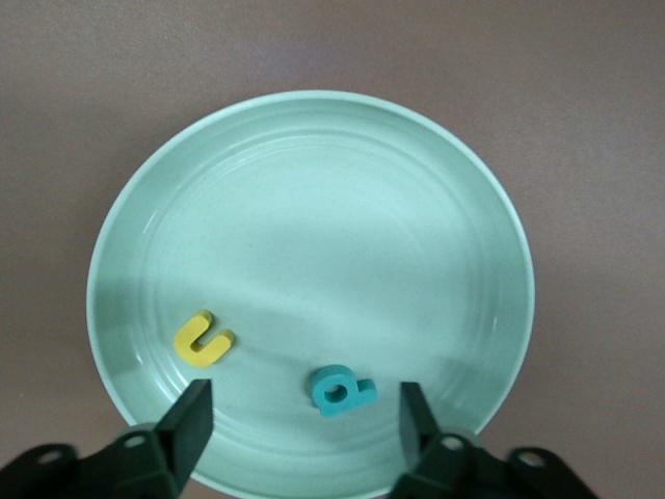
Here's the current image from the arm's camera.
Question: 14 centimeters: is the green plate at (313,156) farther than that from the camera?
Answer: yes

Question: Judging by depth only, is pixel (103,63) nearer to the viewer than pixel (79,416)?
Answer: yes

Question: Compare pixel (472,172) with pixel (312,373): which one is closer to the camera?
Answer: pixel (472,172)

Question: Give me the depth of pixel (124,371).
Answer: 18.6 centimeters

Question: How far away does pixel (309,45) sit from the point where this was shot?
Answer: 17.6 centimeters

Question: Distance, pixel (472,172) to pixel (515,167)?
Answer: 4.0 centimeters

